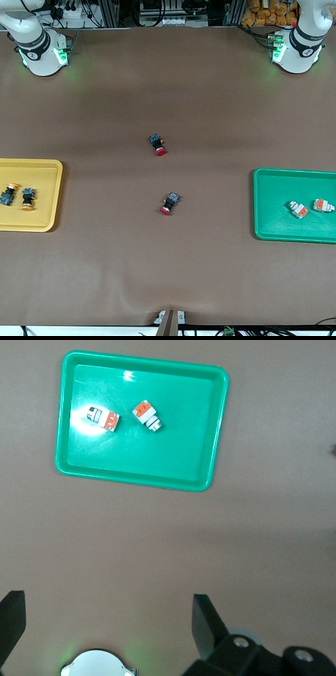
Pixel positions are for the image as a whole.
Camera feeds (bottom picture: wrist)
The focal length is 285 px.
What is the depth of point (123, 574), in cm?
67.9
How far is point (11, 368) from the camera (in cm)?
59.9
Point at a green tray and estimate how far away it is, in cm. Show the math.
Pixel: (74, 464)
Opposite edges: (58, 412), (220, 430)
Apparent size = sqrt((220 - 58)^2 + (430 - 412)^2) = 163 px
Physical size: about 33.7 cm
Distance from the camera = focal length * physical size / apparent size = 285 * 33.7 / 163 = 58.9 cm
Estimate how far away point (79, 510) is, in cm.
65.3
